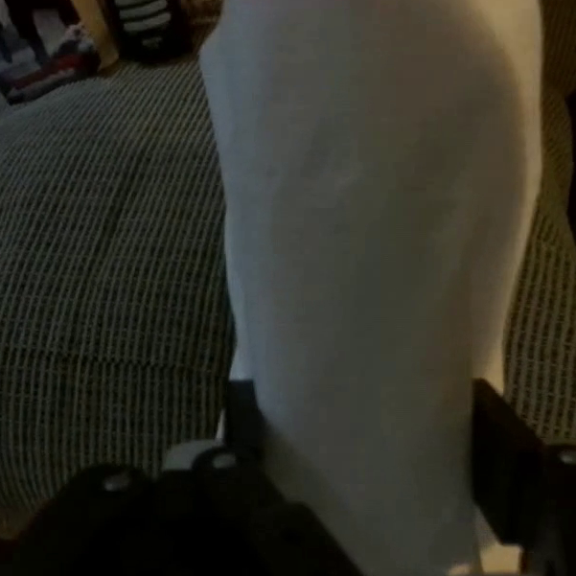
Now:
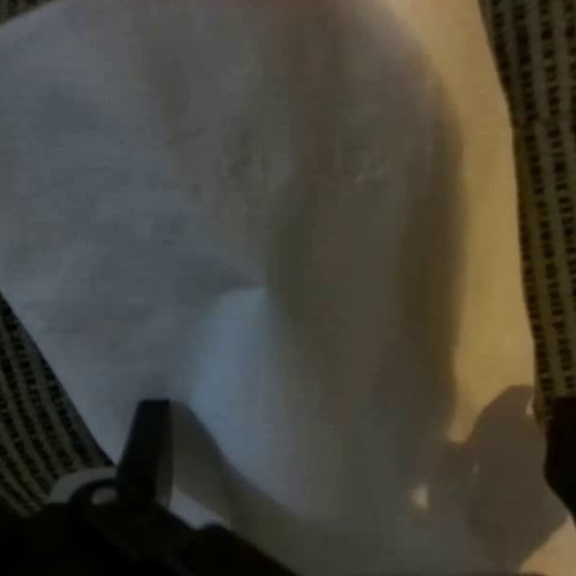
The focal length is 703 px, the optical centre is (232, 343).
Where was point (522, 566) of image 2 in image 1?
out of view
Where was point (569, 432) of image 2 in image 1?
on the gripper
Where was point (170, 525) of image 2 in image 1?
on the gripper
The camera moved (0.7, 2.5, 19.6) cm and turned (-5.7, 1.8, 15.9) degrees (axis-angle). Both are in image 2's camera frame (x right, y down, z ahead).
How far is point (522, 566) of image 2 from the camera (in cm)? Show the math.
Match in image 1: out of view, so can't triangulate
Depth ≈ 16.7 cm
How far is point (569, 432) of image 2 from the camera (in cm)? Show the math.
Match in image 1: it moves with the camera, so can't triangulate
Depth ≈ 15.0 cm
